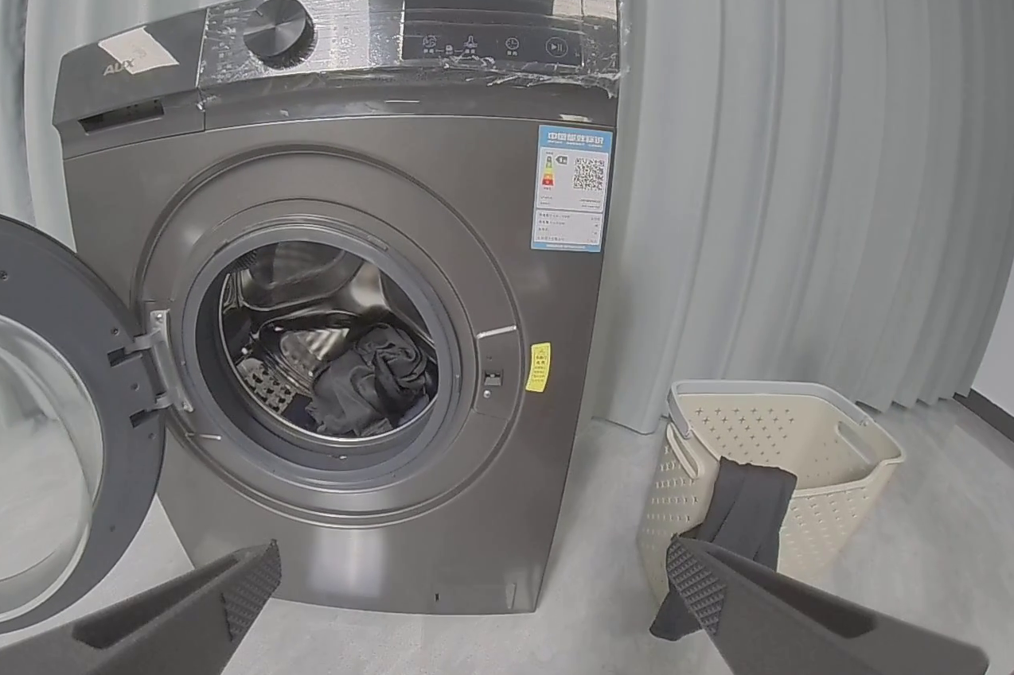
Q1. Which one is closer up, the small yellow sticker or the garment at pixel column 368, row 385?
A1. The small yellow sticker

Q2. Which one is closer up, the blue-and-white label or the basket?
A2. The blue-and-white label

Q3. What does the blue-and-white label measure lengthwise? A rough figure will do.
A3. ~4in

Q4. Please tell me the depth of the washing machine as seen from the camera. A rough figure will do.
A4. ~29in

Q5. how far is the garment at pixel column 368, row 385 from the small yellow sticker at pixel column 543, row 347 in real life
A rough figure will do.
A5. ~11in

